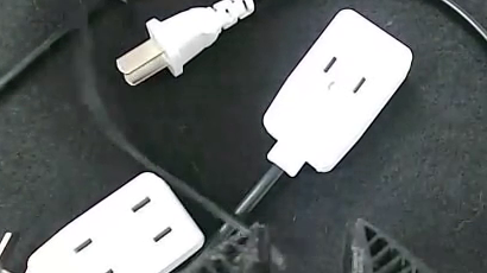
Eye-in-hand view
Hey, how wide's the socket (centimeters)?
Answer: Maybe 3.1 centimetres.
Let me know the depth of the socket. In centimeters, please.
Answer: Somewhere near 17.4 centimetres.
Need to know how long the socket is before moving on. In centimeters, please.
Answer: Somewhere around 5.6 centimetres.
